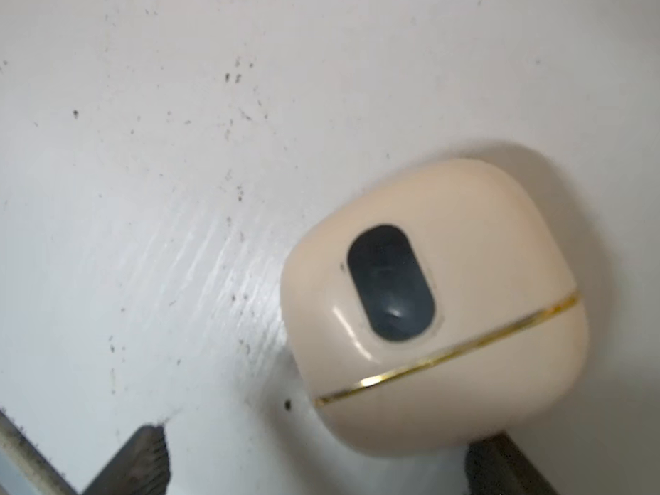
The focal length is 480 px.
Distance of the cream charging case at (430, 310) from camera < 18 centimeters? yes
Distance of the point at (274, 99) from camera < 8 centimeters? no
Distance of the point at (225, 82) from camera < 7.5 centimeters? no
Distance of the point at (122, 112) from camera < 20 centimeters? yes
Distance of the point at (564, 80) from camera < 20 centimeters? yes
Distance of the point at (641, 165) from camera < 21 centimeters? yes
